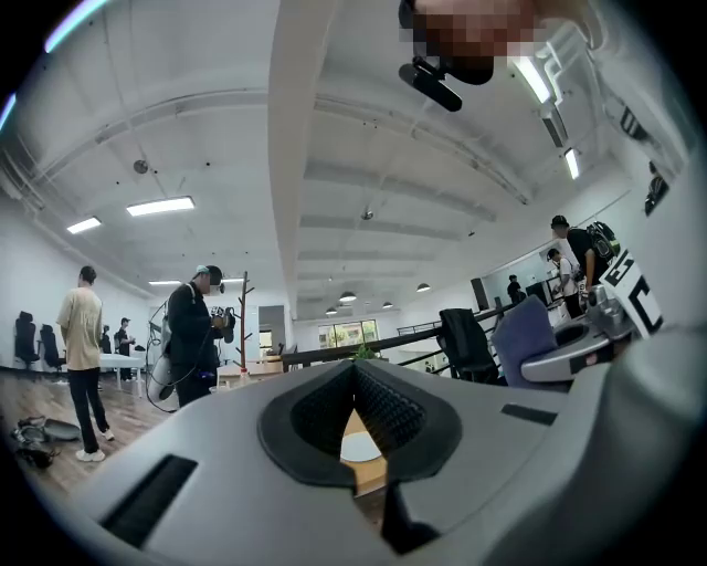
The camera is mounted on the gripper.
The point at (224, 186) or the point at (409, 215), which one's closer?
the point at (224, 186)
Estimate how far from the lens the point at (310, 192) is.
around 9.7 feet
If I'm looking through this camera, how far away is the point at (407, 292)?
around 23.6 feet
